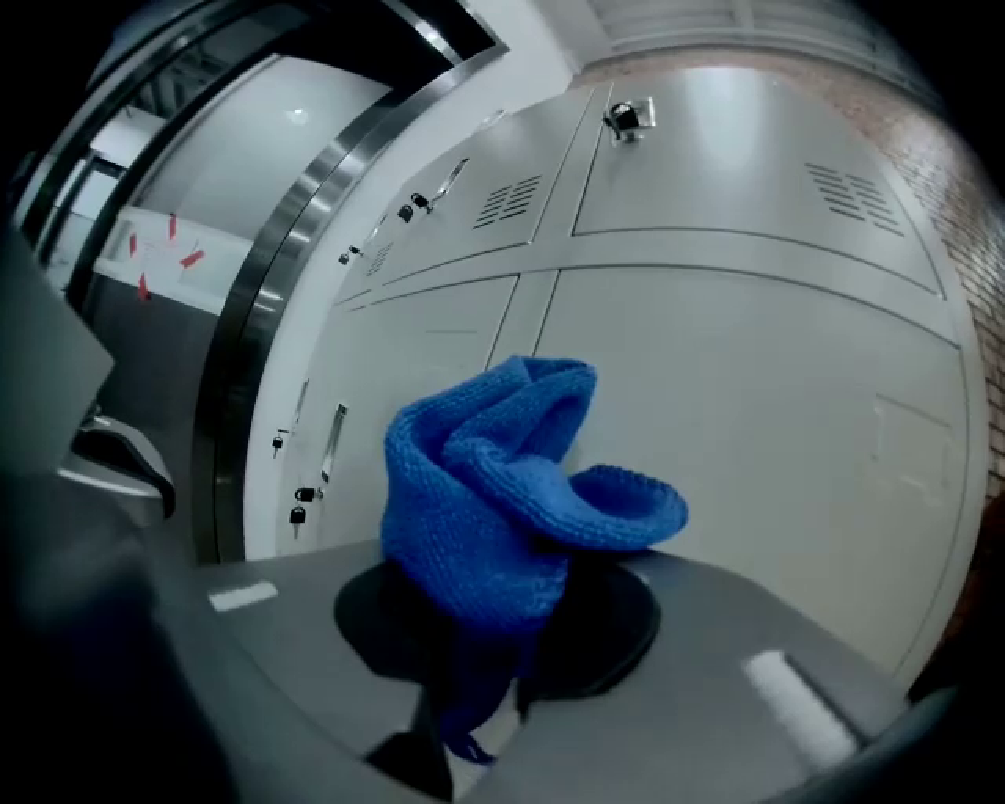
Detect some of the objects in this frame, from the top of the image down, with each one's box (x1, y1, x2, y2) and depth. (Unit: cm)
gray metal locker: [334, 188, 408, 308], 38.6 cm
gray metal locker: [278, 276, 517, 553], 24.3 cm

